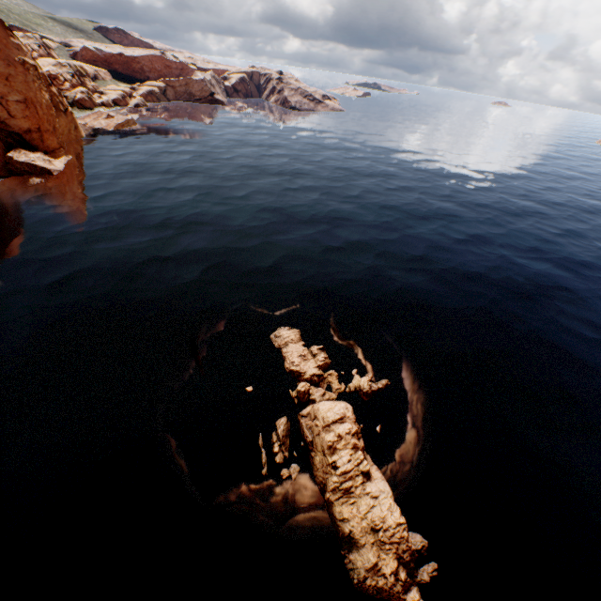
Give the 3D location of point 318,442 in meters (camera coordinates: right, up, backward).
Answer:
(1.05, -8.17, -17.27)

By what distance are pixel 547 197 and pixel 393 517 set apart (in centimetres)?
7649

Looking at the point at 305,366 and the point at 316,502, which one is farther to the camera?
the point at 305,366

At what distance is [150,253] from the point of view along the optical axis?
107ft

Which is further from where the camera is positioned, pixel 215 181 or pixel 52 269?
pixel 215 181

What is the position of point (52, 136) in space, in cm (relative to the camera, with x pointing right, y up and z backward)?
(-4275, 2820, -5172)

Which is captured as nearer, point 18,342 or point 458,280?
point 18,342

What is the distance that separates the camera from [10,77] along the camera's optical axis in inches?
1805

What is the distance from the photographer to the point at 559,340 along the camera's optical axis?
28594 mm

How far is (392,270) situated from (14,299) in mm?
36225

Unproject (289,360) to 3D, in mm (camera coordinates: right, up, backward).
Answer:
(-813, -4490, -22625)

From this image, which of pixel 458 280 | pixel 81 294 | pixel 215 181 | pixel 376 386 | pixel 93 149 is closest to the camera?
pixel 376 386

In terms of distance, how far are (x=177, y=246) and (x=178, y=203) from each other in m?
12.0

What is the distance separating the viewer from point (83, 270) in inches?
1139

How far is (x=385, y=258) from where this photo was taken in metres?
37.0

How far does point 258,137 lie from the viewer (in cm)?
7806

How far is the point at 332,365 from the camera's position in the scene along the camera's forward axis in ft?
76.7

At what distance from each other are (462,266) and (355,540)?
33.1m

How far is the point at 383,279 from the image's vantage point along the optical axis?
33.3 metres

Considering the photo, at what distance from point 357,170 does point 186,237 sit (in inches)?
1723

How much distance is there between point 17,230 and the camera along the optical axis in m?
33.0

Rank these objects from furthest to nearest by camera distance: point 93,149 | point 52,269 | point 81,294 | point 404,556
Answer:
point 93,149 → point 52,269 → point 81,294 → point 404,556

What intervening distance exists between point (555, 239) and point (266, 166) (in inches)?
2027
